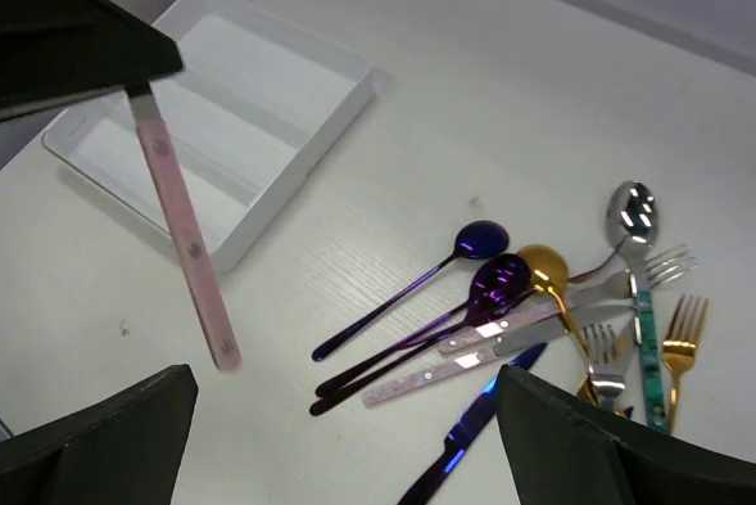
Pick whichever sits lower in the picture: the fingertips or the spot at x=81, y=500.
The spot at x=81, y=500
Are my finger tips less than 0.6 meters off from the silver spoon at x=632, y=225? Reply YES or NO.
YES
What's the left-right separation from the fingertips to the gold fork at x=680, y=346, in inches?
10.5 inches right
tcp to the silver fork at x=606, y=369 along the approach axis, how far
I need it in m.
Approximately 0.141 meters
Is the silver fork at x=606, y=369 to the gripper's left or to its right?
Right
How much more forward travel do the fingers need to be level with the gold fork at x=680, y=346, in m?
Approximately 0.155 meters
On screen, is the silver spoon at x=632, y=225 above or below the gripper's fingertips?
Above
